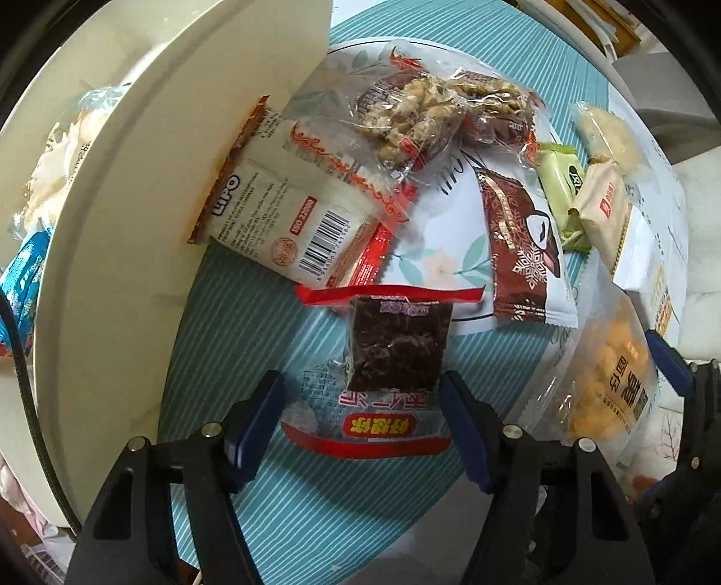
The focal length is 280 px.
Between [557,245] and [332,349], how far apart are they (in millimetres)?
125

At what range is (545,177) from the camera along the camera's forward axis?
11.5 centimetres

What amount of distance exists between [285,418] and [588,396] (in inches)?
5.89

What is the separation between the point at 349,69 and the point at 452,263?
13.1 cm

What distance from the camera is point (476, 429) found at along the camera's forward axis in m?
0.077

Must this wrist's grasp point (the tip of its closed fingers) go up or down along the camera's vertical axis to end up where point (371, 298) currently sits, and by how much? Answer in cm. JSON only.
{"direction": "up", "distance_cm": 3.7}

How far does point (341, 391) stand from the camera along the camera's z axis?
0.113 m

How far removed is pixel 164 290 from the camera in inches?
3.63

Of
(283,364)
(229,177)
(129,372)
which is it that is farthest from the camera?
(283,364)

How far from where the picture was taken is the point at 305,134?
0.337 feet

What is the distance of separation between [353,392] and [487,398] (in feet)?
0.243

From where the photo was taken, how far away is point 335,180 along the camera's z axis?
0.349 ft

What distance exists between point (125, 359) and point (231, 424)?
4.9 cm

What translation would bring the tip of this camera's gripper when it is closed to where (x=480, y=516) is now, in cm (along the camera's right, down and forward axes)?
(8.2, 10.8, 0.2)

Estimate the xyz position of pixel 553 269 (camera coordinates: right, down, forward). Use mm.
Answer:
(94, -17, 110)

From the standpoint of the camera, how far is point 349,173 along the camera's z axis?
106 mm

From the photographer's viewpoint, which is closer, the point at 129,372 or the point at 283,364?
the point at 129,372

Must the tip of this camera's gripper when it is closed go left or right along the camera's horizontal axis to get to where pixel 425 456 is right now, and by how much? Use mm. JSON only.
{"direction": "right", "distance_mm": 35}

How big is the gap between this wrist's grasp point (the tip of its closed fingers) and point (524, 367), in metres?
0.092

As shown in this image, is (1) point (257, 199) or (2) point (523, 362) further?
(2) point (523, 362)

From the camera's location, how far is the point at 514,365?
0.131 m

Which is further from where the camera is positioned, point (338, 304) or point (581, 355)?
point (581, 355)

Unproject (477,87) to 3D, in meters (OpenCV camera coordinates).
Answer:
(0.059, -0.108, 0.097)

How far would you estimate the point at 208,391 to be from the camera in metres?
0.120

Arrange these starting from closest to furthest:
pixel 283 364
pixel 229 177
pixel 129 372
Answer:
pixel 129 372, pixel 229 177, pixel 283 364

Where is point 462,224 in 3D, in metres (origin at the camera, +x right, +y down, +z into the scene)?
(0.051, -0.040, 0.127)

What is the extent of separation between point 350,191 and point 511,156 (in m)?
0.091
